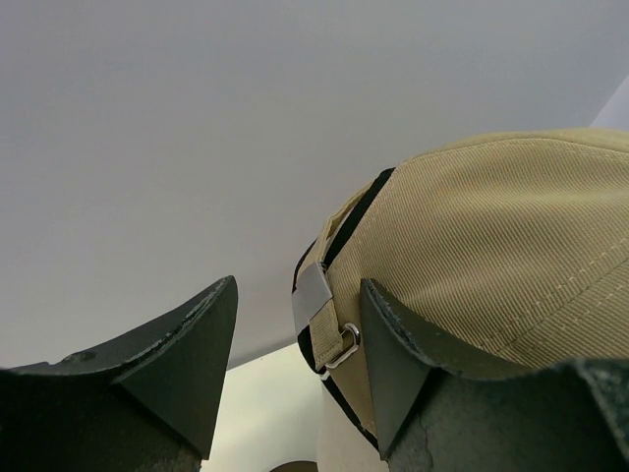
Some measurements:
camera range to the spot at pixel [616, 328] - 0.100 metres
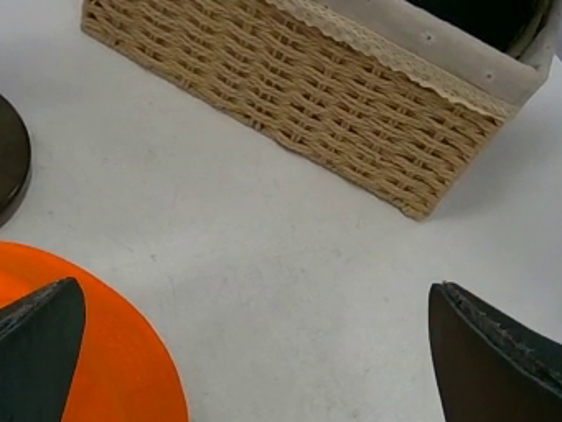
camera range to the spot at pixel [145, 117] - 0.542 metres
